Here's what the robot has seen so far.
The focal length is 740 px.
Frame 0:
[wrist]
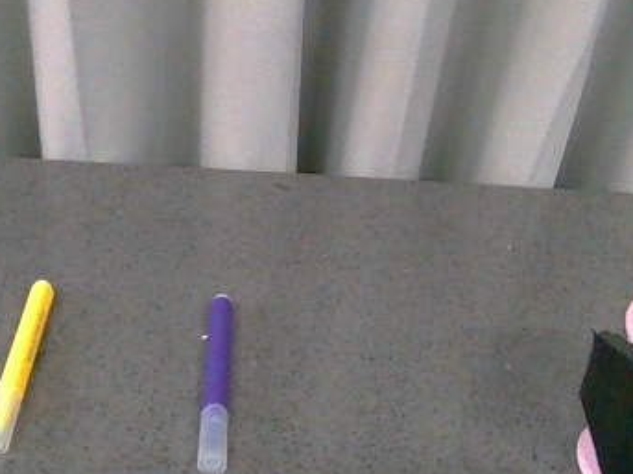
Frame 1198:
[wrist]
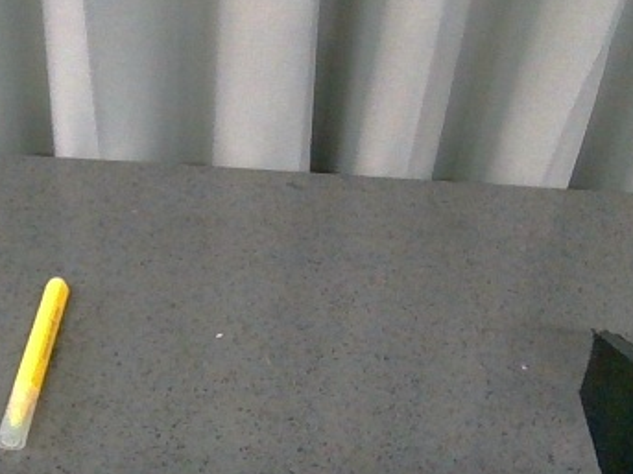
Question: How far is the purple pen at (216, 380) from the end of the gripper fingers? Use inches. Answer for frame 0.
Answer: 13.4 inches from the fingertips.

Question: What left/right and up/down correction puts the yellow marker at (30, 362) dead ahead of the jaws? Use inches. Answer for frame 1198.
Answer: Slide 4.5 inches to the left and 8.9 inches down.

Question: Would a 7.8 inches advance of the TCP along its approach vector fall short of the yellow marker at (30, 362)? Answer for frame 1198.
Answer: yep

